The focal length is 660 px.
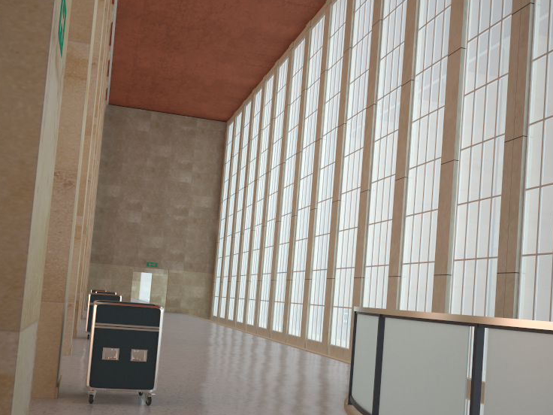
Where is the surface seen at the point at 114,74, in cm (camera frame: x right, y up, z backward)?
(-1190, 970, -4978)

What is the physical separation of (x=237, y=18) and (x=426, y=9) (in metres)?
16.5

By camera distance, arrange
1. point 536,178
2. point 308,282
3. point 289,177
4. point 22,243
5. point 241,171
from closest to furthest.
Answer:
point 22,243
point 536,178
point 308,282
point 289,177
point 241,171

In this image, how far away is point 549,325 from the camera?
21.0ft

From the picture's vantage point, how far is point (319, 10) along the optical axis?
119 ft

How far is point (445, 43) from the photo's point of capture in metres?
22.2

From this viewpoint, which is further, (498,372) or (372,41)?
(372,41)

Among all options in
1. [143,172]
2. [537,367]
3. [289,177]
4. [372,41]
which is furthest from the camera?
[143,172]

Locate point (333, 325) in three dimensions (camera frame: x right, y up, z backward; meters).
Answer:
(2.50, -5.21, -28.95)

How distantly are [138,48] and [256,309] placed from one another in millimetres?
18547

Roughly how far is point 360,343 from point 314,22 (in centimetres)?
2891

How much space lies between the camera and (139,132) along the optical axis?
191 ft

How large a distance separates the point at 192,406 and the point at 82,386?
92.6 inches

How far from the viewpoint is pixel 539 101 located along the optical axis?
16.9 meters

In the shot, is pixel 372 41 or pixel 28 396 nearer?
pixel 28 396

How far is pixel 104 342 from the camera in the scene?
9.94m

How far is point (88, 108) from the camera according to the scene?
1721 cm

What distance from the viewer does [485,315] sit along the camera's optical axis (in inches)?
703

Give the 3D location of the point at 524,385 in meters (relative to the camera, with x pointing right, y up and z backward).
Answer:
(2.51, -1.80, -6.61)

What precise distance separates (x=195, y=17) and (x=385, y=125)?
55.7 ft

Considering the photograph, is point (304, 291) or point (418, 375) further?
point (304, 291)

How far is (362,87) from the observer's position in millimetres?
29008

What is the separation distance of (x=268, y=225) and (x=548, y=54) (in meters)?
26.8
